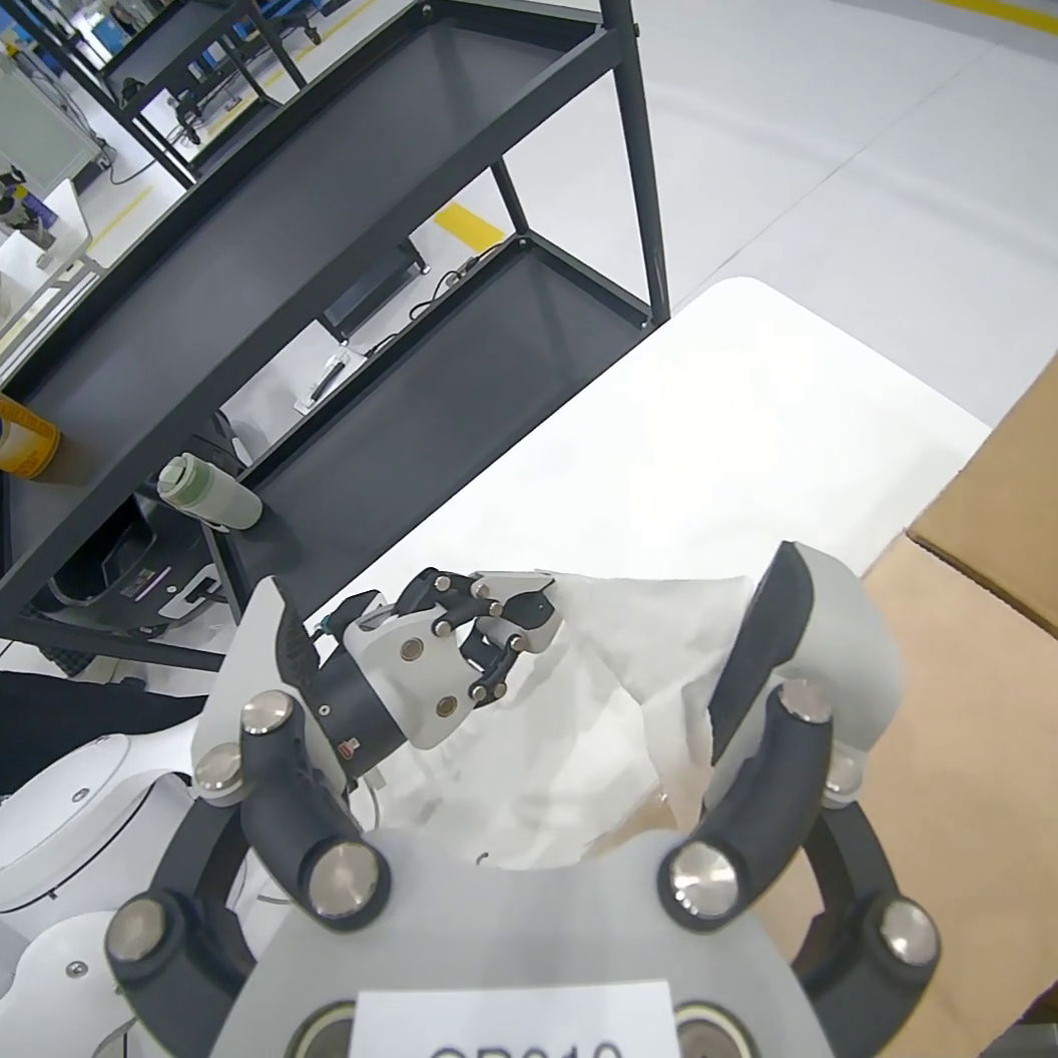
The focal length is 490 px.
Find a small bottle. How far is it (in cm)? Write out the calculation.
Location: (188, 483)
Edges: (198, 517), (222, 470)
Span in the image = sqrt((222 - 198)**2 + (517 - 470)**2) = 53 px
Actual span ~ 7.4 cm
Depth = focal length * actual span / span in the image = 490 * 7.4 / 53 = 68.4 cm
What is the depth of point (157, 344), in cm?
45.3
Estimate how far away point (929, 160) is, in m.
1.116
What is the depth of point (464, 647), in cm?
28.0
